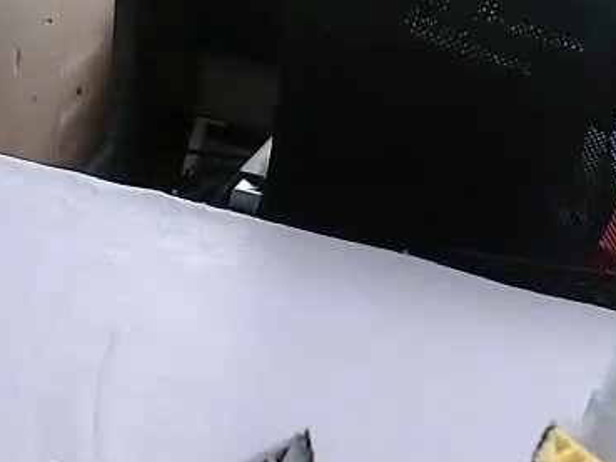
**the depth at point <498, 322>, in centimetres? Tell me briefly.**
Roughly 56 centimeters.

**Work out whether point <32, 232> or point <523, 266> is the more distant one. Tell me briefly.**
point <523, 266>

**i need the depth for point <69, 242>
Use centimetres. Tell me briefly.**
Point <69, 242> sits about 55 centimeters away.

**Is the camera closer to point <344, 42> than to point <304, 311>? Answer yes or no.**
no

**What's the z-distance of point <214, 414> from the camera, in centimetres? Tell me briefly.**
About 43 centimeters from the camera.

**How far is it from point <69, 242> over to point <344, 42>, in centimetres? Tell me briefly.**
Straight line: 32 centimeters.

